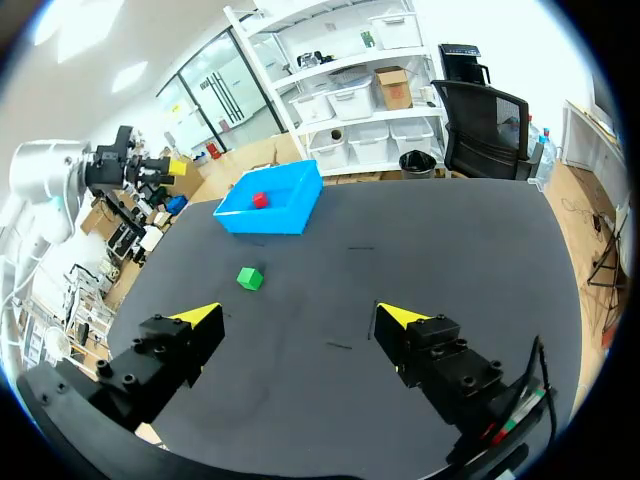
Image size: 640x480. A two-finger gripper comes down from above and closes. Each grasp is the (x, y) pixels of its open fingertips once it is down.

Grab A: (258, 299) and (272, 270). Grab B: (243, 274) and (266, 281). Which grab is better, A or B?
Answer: B

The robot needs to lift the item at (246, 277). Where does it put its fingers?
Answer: [[246, 294], [259, 269]]

